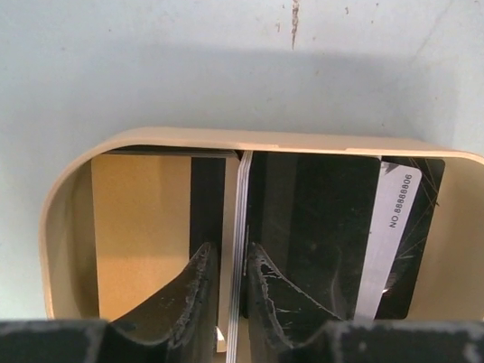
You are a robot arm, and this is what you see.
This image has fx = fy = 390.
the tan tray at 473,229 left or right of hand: right
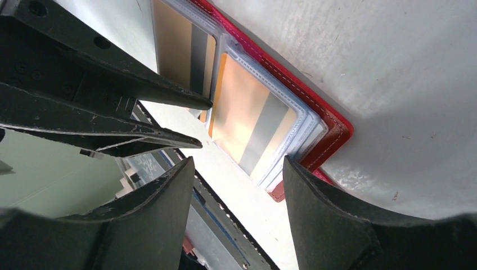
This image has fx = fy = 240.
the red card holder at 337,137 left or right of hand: right
